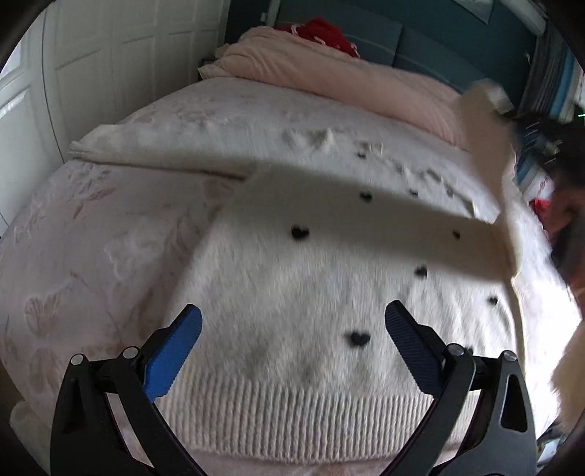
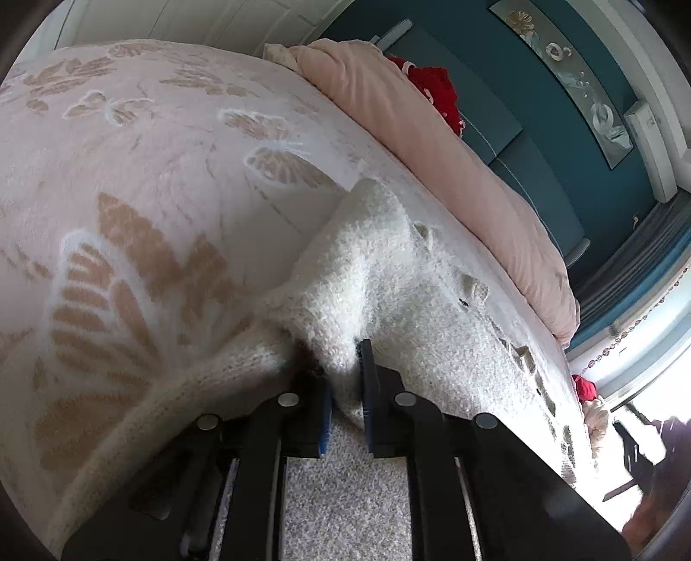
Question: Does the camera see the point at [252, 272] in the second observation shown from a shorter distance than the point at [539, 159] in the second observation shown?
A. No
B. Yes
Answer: B

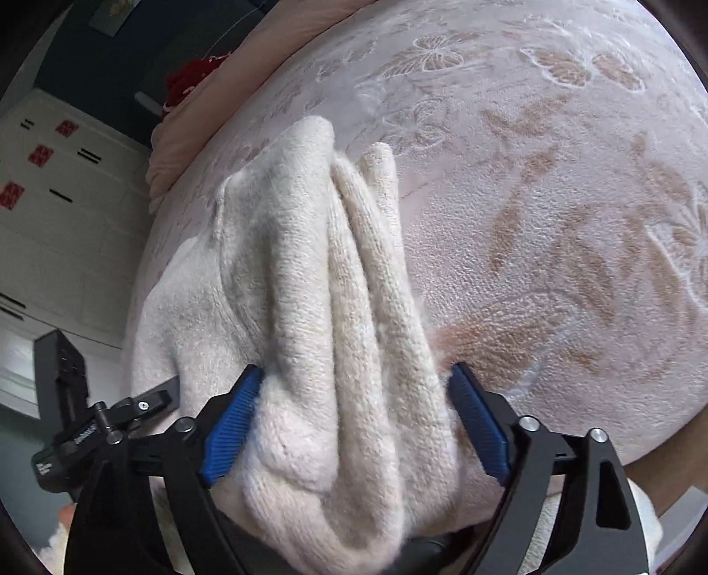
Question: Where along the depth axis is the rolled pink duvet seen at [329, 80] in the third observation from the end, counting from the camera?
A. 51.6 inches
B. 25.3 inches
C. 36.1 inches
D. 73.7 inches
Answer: B

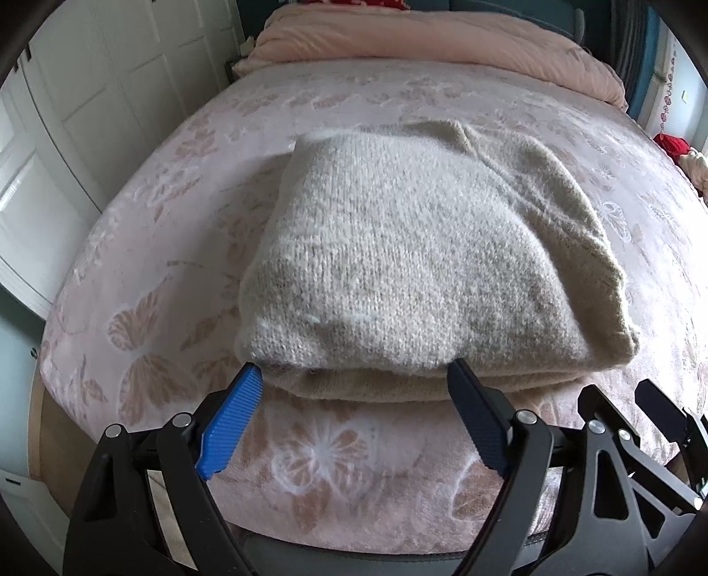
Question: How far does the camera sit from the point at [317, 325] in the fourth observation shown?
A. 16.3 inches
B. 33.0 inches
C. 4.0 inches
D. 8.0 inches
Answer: C

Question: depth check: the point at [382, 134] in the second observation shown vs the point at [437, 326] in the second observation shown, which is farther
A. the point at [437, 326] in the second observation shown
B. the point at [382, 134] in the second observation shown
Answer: B

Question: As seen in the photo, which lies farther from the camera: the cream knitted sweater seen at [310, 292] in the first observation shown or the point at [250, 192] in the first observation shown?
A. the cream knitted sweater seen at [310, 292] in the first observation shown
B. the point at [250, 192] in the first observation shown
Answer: B

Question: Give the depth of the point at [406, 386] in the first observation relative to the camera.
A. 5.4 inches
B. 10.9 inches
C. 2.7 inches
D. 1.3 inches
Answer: A

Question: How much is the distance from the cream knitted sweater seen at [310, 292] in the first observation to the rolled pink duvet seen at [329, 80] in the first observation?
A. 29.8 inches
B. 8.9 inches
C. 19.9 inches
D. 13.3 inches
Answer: A

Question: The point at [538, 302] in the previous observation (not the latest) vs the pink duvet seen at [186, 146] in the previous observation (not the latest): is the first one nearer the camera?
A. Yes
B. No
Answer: A

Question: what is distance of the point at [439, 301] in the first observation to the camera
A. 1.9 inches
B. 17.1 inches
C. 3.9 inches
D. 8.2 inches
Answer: D

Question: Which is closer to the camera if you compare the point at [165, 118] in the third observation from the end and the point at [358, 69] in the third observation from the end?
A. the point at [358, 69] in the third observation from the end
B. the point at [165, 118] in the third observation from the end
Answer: B

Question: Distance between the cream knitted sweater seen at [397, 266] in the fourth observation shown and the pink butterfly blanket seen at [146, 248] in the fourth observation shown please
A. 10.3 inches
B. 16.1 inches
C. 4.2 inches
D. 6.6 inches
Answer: A

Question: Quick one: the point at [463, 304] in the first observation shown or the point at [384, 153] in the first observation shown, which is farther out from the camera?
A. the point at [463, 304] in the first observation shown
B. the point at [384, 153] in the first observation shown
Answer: B

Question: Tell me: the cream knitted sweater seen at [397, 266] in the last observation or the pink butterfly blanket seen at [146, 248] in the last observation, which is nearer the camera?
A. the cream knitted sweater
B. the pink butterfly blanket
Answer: A

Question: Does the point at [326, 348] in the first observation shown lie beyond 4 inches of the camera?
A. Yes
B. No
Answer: A

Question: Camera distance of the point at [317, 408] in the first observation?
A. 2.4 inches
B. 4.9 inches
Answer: B

